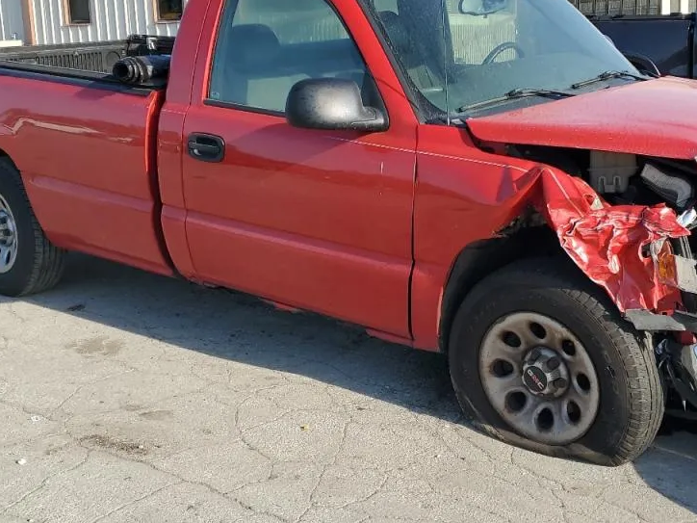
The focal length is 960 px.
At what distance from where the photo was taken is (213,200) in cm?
444

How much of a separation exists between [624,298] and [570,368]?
16.6 inches

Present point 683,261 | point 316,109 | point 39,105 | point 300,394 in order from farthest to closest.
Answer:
point 39,105, point 300,394, point 316,109, point 683,261

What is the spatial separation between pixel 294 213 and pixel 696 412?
1.84 metres

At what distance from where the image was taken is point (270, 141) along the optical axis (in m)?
4.15

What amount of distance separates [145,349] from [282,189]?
1.39 metres

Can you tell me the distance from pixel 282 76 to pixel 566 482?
2.11 metres

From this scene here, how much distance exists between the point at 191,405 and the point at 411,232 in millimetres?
1302

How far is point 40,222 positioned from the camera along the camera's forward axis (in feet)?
18.2

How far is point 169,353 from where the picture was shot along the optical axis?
4.95 meters

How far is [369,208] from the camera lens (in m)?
3.85

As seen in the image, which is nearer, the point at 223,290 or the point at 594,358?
the point at 594,358

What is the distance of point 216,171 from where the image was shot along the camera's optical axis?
4.37 m

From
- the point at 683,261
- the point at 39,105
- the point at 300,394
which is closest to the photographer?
the point at 683,261

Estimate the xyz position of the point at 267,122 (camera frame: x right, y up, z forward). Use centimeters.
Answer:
(-35, 60, 419)

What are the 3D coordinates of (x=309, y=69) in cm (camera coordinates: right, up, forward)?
(-17, 84, 418)

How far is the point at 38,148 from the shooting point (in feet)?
17.5

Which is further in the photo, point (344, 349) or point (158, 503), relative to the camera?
point (344, 349)

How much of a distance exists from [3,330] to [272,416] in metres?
2.01

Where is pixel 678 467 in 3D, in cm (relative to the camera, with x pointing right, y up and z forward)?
(125, -78, 355)

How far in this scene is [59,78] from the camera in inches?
207

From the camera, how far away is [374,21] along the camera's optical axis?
3.93 m

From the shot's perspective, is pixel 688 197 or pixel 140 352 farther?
pixel 140 352
